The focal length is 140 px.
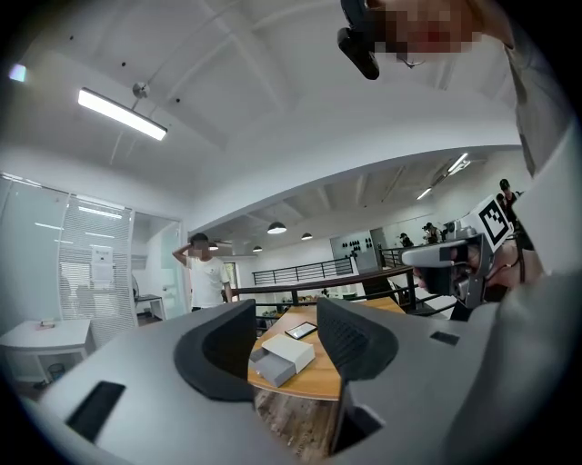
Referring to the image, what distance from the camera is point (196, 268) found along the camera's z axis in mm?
1407

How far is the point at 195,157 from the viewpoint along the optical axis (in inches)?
90.80

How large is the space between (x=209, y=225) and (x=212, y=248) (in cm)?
253.2

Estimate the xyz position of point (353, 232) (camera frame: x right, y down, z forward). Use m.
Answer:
(3.243, 0.022, 6.453)

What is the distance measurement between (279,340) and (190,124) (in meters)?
3.079

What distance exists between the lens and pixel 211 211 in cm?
225.4

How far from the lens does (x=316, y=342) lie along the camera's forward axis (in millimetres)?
671

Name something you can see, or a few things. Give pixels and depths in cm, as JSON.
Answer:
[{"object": "box", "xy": [296, 350], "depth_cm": 53.9}]

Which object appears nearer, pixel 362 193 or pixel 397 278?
pixel 397 278

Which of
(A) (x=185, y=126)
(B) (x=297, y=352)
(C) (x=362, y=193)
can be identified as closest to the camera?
(B) (x=297, y=352)

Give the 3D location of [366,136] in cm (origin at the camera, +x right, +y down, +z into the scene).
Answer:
(100.1, -121.3, 139.6)

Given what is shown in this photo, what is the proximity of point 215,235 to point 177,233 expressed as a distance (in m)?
3.205

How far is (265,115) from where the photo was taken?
2003 millimetres

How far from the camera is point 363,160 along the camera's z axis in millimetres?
1384

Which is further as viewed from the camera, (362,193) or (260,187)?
(362,193)

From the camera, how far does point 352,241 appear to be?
266.26 inches

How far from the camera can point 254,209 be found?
6.744 feet

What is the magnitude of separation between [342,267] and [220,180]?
259.27 inches
